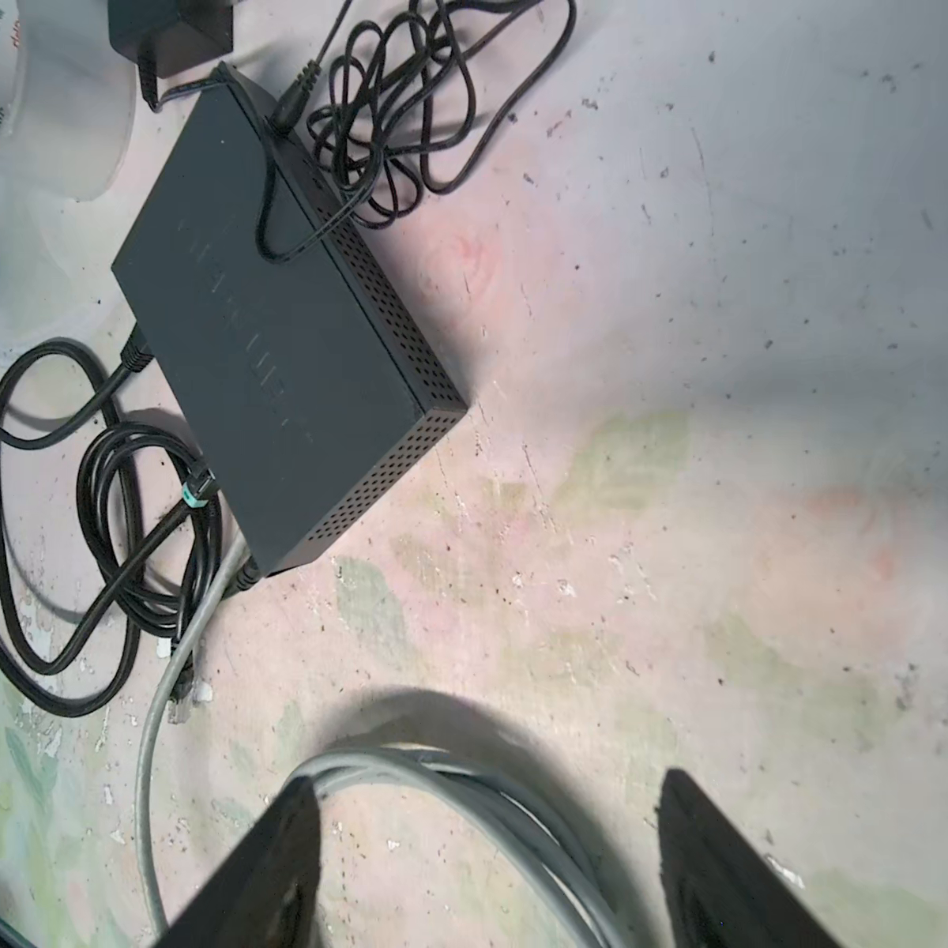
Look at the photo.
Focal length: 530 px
(1) Tell me the end-effector-frame translation to the small black cube-shaped power adapter at column 176, row 34. In inches, please. Format: JSON Use signs: + is right and up and forward.
Solution: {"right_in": -4.9, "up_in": 5.9, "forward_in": 8.7}
